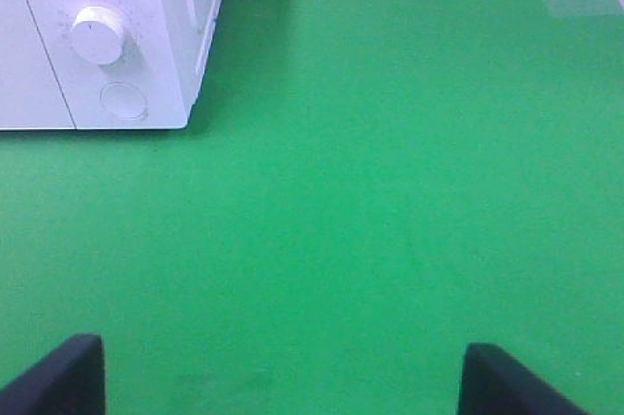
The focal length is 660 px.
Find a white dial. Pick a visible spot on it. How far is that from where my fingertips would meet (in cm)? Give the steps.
Where the fingertips would meet: at (289, 384), depth: about 12.0 cm
White dial: at (98, 32), depth: about 44.6 cm
Ahead = object depth - fingertip depth = 44.6 - 12.0 = 32.6 cm
Right of the fingertips: about -12.8 cm
Down from the fingertips: about -15.3 cm
Total distance = sqrt(ahead^2 + right^2 + down^2) = sqrt(32.6^2 + (-12.8)^2 + (-15.3)^2) = 38.2 cm
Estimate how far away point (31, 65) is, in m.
0.485
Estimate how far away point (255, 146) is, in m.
0.526
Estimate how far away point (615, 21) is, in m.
0.605
